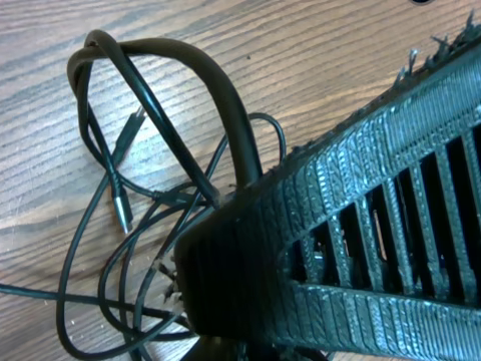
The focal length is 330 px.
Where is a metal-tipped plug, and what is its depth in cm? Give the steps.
Position in the image: (121, 200)
Edges: (118, 191), (129, 231)
Size in the image = sqrt((129 - 118)**2 + (231 - 191)**2) = 41 px
Actual size ~ 3.1 cm
Distance from the camera = focal length * actual size / size in the image = 330 * 3.1 / 41 = 25.0 cm
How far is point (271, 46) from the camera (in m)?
0.312
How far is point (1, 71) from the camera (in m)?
0.223
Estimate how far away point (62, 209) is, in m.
0.231
